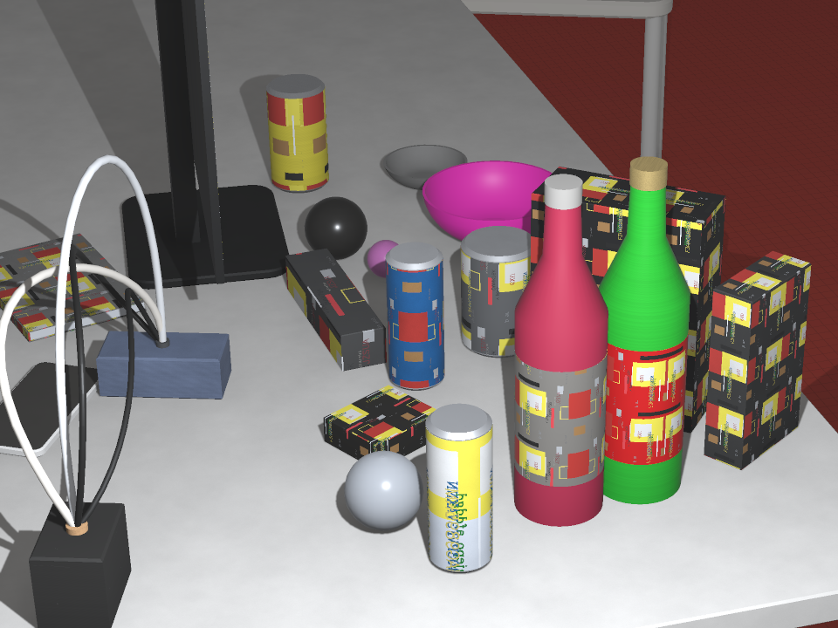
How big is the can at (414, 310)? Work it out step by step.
Actual size ≈ 14.0 cm
Endpoints: (413, 242), (416, 390)
Size in pixels = √((416 − 413)² + (390 − 242)²) = 148 px
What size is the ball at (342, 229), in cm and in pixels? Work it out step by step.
Actual size ≈ 6.5 cm
Endpoints: (308, 214), (365, 239)
Size in pixels = √((365 − 308)² + (239 − 214)²) = 62 px
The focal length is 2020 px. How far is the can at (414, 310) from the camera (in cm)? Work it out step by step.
Depth = focal length × actual size / size in pixels = 2020 × 14.0 / 148 = 191.1 cm
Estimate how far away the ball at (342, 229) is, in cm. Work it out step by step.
Depth = focal length × actual size / size in pixels = 2020 × 6.5 / 62 = 211.8 cm
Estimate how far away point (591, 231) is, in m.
1.776
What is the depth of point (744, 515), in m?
1.707
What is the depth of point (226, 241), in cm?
216.7
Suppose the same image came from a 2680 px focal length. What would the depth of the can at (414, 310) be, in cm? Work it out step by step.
Depth = focal length × actual size / size in pixels = 2680 × 14.0 / 148 = 253.5 cm
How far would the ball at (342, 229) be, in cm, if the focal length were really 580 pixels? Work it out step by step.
Depth = focal length × actual size / size in pixels = 580 × 6.5 / 62 = 60.8 cm
